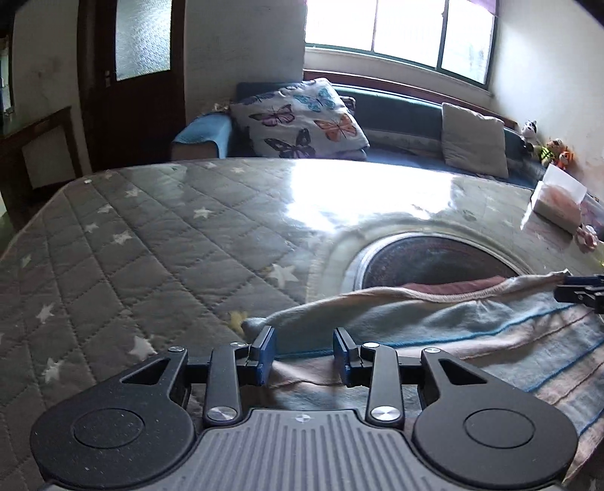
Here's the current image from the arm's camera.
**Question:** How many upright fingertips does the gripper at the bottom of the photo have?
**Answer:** It has two upright fingertips.

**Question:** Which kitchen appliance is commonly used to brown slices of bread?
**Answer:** A toaster

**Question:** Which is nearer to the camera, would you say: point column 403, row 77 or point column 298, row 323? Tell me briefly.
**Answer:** Going with point column 298, row 323.

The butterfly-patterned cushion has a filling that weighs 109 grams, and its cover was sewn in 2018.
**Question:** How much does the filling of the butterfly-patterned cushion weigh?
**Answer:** The cushion's filling weighs 109 grams.

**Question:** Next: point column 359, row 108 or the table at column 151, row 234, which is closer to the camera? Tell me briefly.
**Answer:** Pretty sure it's the table at column 151, row 234.

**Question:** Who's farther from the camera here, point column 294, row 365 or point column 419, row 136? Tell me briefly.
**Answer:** Looks like point column 419, row 136.

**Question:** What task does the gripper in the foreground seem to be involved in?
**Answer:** Handling or folding a striped cloth

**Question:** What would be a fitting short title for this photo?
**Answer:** Robot at work in a living room

